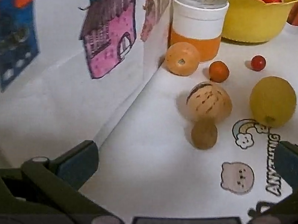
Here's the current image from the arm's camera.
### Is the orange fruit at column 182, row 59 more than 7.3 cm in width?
No.

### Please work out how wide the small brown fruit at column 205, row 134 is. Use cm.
2.7 cm.

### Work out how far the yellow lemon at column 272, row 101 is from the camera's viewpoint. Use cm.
28.6 cm.

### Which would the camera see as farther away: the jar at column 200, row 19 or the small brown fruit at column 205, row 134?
The jar.

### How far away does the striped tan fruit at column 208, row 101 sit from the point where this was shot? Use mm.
278 mm.

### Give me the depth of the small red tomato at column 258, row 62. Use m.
0.414 m.

